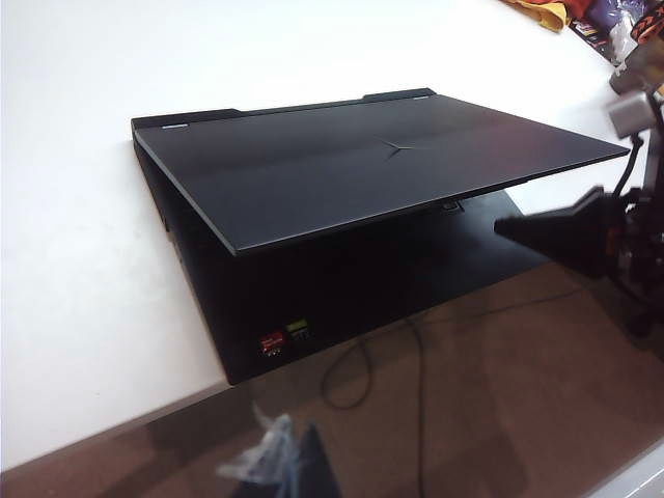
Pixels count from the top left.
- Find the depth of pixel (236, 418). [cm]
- approx. 103.8 cm
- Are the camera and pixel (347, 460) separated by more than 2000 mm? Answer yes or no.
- no
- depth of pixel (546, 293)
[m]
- approx. 1.514 m
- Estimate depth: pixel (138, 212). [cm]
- approx. 40.2 cm
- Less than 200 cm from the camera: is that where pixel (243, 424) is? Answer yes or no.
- yes
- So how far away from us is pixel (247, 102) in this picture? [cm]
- approx. 51.5 cm
